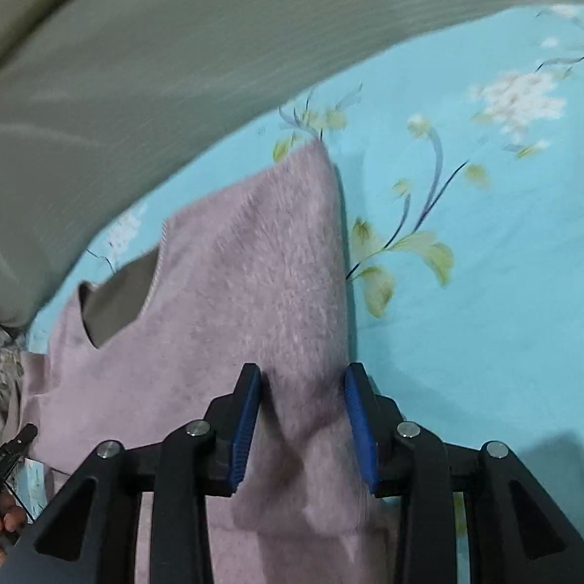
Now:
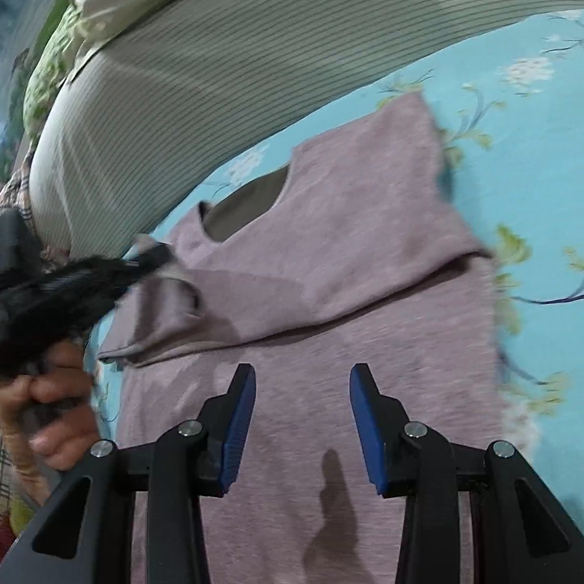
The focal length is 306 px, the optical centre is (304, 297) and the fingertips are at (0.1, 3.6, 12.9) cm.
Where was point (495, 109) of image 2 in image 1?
[467, 183]
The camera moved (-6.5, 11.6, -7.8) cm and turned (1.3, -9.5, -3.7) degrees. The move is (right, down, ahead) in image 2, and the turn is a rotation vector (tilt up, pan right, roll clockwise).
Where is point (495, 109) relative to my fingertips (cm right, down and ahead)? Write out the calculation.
Same point in image 1: (467, 183)
Lens distortion: too large to triangulate
Estimated depth ≈ 19.0 cm
Right of the camera ≈ 16.6 cm
Down from the camera ≈ -16.3 cm
From the fingertips = (right, down, depth) − fingertips = (16.6, -16.3, 19.0) − (0.1, 3.6, 12.9) = (16.5, -19.9, 6.1) cm
Would closing now pinch that exact spot? no
